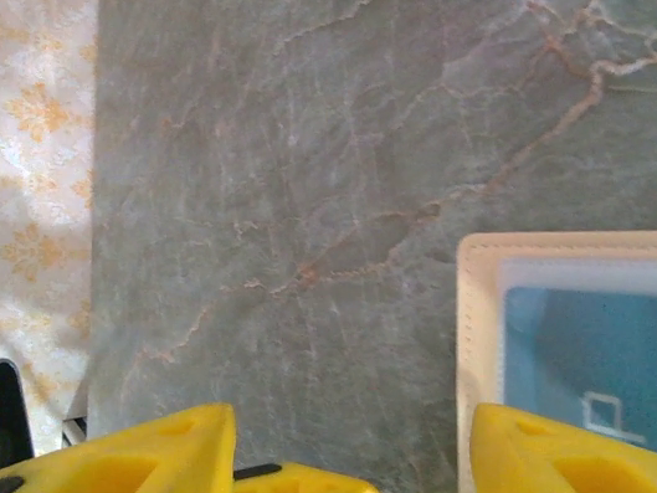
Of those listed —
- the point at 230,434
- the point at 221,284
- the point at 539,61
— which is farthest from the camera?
the point at 221,284

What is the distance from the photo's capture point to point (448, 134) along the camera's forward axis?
141mm

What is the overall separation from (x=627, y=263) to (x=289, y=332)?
0.135 meters

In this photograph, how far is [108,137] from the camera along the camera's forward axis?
1.365 ft

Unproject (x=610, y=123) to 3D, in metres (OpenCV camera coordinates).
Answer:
(0.064, -0.028, 0.106)

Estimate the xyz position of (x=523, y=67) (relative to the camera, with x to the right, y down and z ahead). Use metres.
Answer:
(0.051, -0.047, 0.123)

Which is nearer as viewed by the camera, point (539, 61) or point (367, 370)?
point (539, 61)

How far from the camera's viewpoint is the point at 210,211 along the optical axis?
0.264 meters

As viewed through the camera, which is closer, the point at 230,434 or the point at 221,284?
the point at 230,434

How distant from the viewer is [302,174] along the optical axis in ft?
0.650

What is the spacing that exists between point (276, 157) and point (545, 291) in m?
0.135

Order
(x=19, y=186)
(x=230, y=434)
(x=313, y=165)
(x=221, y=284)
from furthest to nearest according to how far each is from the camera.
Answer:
(x=19, y=186)
(x=221, y=284)
(x=313, y=165)
(x=230, y=434)

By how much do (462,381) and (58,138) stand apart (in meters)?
0.515

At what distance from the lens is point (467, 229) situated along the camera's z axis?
0.447ft

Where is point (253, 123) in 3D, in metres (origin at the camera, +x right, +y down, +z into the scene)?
(-0.035, -0.058, 0.229)

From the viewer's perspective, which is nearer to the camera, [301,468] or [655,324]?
[655,324]

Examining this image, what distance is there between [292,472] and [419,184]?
0.096 meters

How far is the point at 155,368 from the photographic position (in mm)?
323

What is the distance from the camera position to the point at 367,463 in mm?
167

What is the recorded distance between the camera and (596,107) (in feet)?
0.357

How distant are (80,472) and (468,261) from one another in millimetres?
101

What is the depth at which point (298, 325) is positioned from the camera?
0.654ft

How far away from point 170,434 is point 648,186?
0.347 feet
